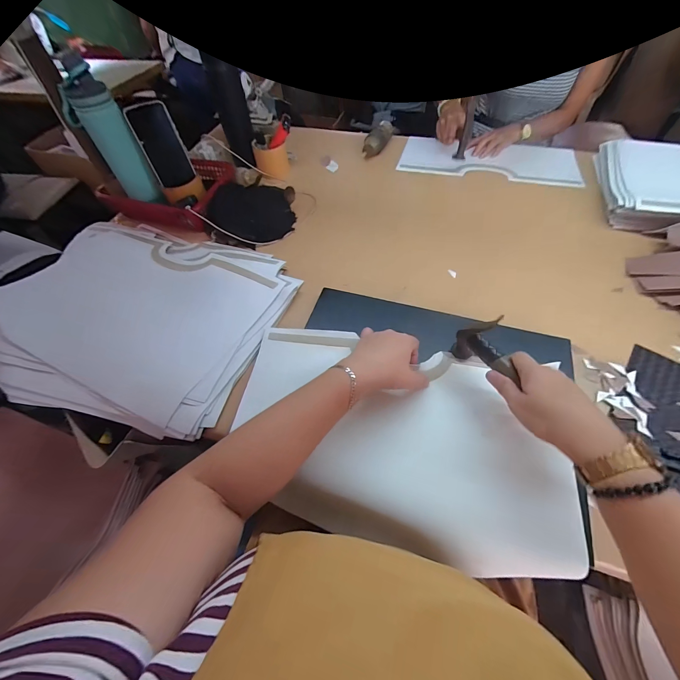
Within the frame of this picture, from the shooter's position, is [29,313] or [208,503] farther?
[29,313]

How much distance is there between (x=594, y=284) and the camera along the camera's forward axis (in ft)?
1.762

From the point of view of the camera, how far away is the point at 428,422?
394mm

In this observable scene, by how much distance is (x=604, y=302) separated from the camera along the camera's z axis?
20.32 inches

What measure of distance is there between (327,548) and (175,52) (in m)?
2.006

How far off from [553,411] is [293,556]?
0.272 m

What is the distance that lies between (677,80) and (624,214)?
2.021 metres

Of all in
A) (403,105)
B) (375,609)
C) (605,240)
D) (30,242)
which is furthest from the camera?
(403,105)

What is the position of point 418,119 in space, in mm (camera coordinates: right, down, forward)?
(340, -950, 1281)

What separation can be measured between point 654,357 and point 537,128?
0.739 m

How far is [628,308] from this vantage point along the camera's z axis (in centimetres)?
50.4

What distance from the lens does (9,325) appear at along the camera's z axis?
46.8cm

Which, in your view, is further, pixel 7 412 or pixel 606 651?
pixel 7 412

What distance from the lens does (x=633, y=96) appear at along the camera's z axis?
5.849 ft

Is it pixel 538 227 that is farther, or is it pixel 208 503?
pixel 538 227

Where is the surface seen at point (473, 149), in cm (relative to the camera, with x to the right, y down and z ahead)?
(34.7, -49.6, 77.3)

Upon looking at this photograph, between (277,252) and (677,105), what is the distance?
2.597 m

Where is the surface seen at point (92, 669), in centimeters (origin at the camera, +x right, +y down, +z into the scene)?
(-11.9, 15.8, 14.3)

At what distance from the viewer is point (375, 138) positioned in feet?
2.547

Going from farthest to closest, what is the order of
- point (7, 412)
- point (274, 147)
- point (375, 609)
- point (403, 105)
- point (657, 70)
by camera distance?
point (657, 70) > point (403, 105) > point (274, 147) > point (7, 412) > point (375, 609)

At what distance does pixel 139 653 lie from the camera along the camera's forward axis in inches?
6.04

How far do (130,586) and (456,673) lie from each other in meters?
0.197

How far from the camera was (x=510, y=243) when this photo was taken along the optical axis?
60.3 centimetres
